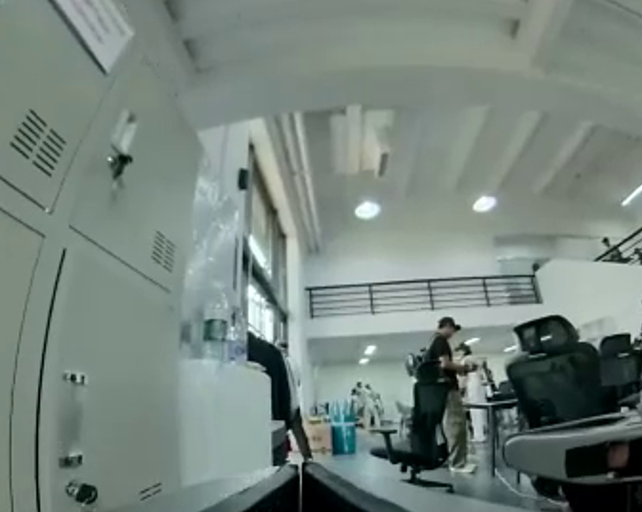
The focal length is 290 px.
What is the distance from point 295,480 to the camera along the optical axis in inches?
3.21

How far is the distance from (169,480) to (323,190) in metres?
5.713

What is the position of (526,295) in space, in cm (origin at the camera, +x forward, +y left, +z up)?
(598.6, -471.7, -69.2)

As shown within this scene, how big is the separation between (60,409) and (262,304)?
3.790 metres

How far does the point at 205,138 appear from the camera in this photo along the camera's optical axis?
185.1cm

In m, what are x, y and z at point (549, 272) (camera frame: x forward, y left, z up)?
(5.825, -5.182, -0.131)

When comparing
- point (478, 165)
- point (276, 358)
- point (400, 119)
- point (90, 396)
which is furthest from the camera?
point (478, 165)

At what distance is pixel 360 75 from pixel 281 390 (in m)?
2.061

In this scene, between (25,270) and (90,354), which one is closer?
(25,270)

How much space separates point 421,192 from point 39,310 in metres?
6.248

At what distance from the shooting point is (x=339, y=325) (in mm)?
5800

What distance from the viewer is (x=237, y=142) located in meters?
2.592

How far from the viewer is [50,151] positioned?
0.265 metres

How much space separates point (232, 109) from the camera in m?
1.499

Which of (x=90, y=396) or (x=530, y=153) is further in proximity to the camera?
(x=530, y=153)

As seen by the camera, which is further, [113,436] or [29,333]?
[113,436]

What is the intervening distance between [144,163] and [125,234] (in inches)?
5.98

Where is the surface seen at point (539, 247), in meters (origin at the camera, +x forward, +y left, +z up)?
(6.289, -5.232, 0.425)

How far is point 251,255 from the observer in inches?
137.78

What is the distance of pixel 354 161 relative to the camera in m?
5.219

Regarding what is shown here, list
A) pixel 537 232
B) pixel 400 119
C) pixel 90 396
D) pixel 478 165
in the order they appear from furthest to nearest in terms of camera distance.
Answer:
pixel 537 232
pixel 478 165
pixel 400 119
pixel 90 396

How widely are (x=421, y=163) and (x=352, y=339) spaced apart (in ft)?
11.844

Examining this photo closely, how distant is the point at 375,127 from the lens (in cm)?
465.1
